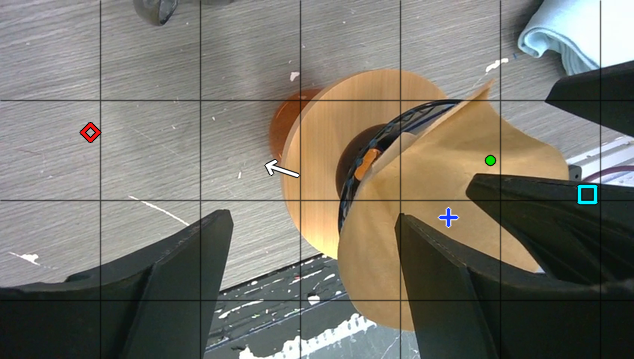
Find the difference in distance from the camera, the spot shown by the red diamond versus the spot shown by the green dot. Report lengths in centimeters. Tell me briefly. Around 14.1 cm, I think.
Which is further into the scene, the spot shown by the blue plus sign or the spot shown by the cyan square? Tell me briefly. It would be the spot shown by the blue plus sign.
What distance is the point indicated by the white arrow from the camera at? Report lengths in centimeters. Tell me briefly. It's roughly 31.6 cm from the lens.
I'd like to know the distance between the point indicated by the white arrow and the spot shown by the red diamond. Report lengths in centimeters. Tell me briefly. Around 15.0 cm, point to point.
